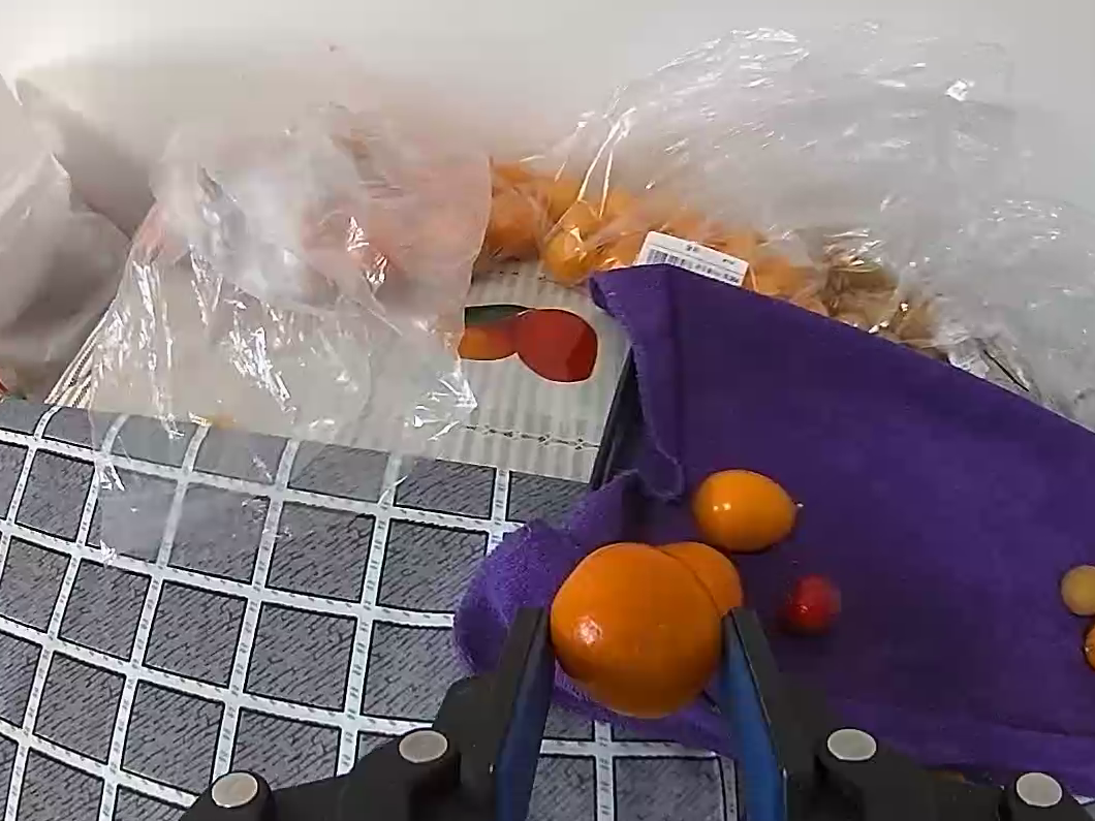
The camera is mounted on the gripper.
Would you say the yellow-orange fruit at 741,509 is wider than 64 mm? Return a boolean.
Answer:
False
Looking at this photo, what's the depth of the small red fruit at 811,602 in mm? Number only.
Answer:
221
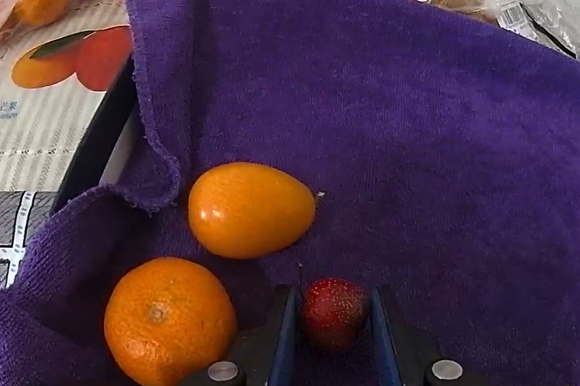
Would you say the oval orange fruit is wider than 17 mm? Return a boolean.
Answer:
True
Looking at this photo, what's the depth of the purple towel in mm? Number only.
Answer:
185
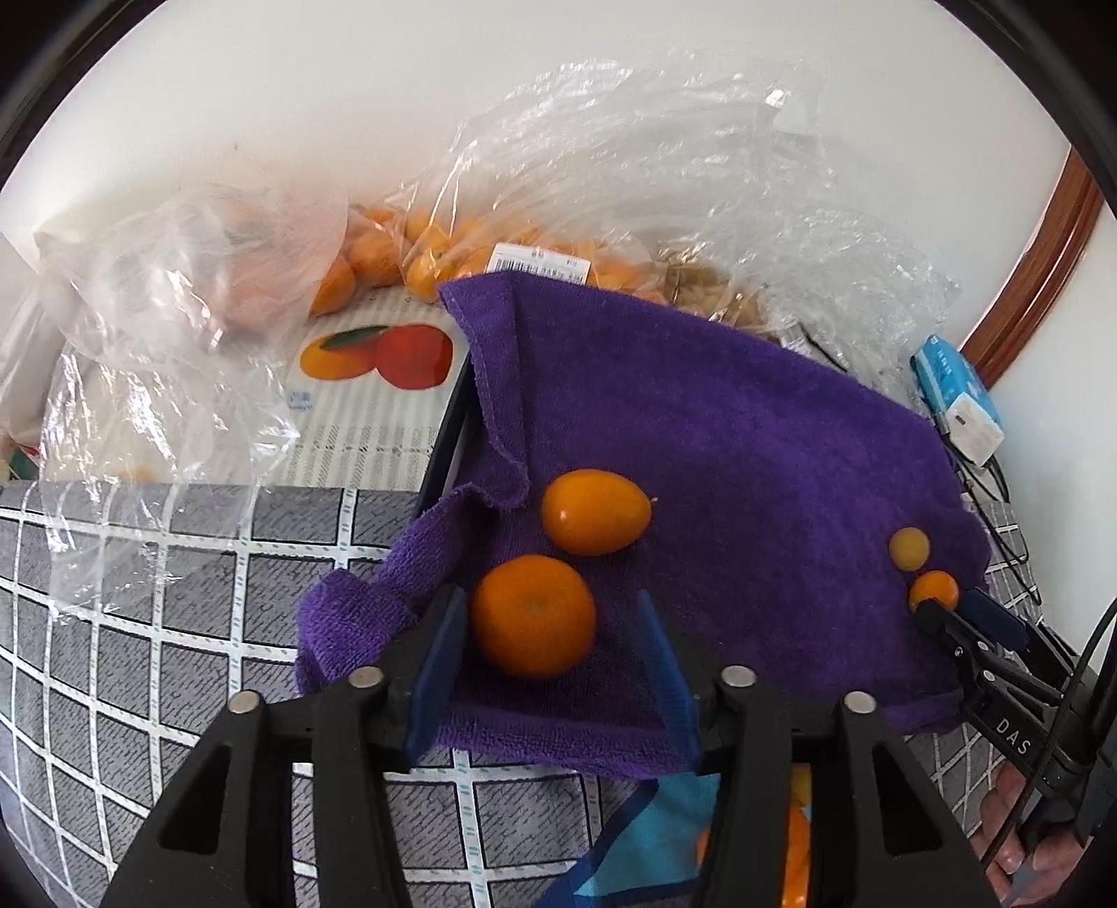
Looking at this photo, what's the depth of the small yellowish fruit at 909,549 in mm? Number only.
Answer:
179
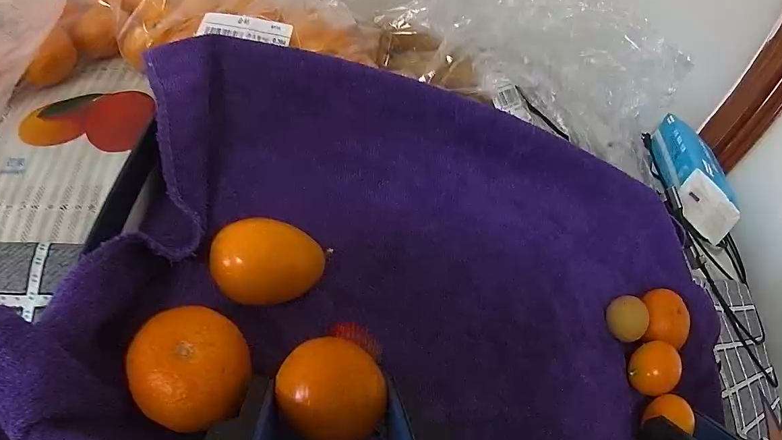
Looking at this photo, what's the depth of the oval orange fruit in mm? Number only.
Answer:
137
